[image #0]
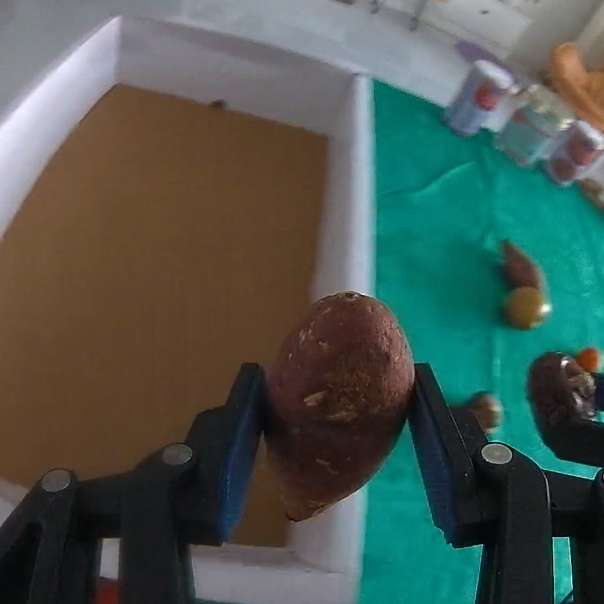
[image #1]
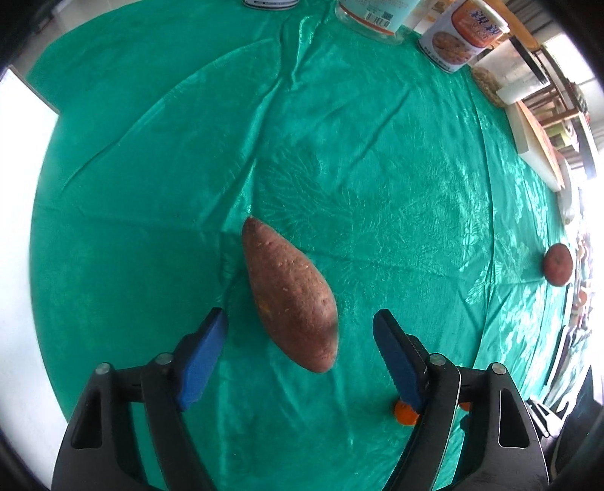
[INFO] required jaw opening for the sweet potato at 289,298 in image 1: 35 millimetres
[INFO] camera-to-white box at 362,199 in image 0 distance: 309 millimetres
